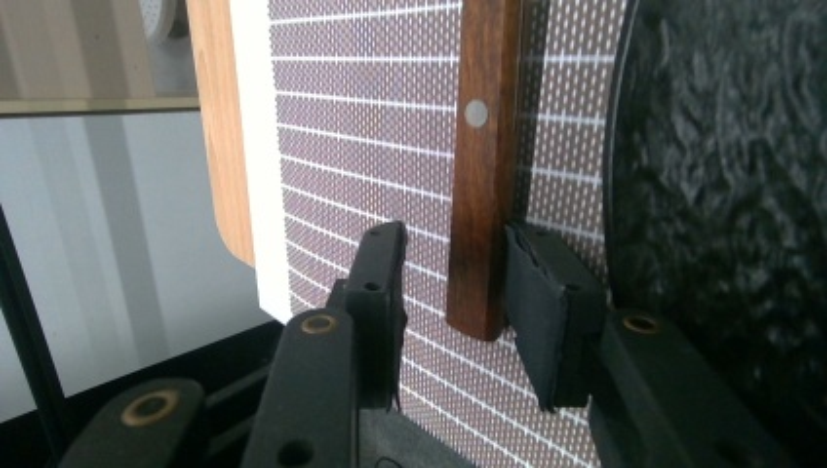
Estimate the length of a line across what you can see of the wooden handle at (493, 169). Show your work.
True size ≈ 1.4 cm
Opposite edges: (456, 168), (514, 171)
Size in the image = √((514 - 456)² + (171 - 168)²) = 58 px
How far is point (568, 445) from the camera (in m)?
0.12
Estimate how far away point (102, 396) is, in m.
0.88
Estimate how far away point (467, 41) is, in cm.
9.2
